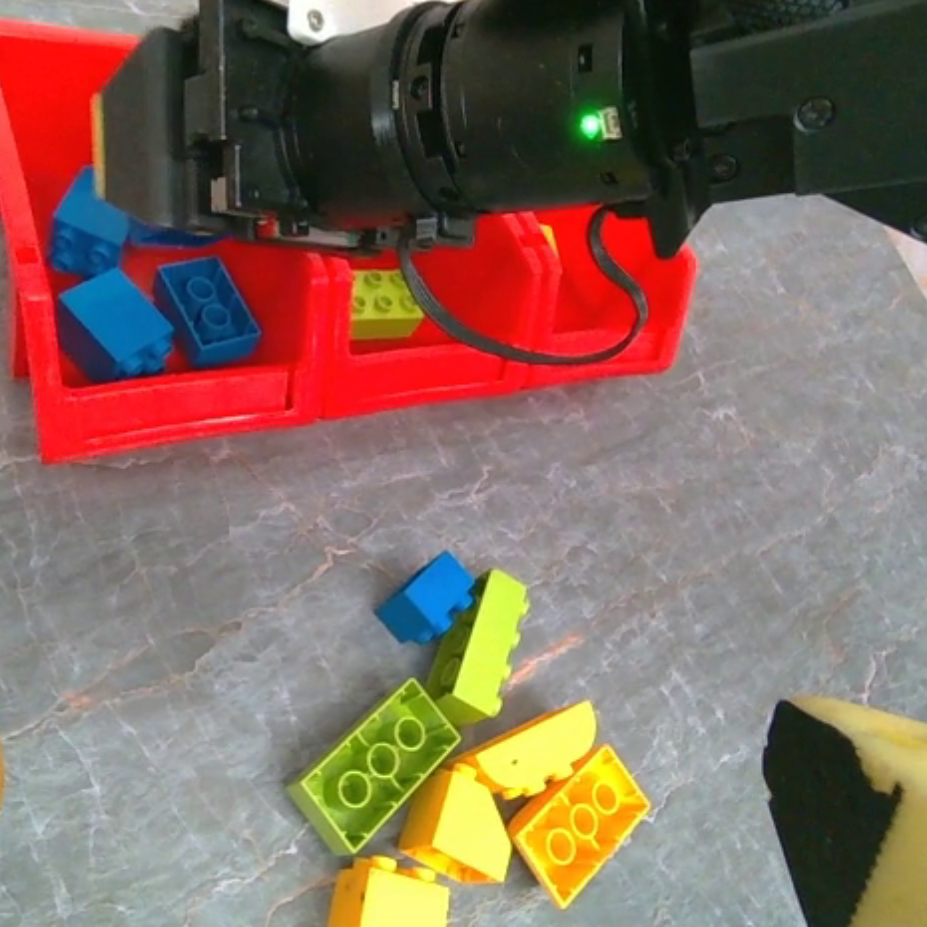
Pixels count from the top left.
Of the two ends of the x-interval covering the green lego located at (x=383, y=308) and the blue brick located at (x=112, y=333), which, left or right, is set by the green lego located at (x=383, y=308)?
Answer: right
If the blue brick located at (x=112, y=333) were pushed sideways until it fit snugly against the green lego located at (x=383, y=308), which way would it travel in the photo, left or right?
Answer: right
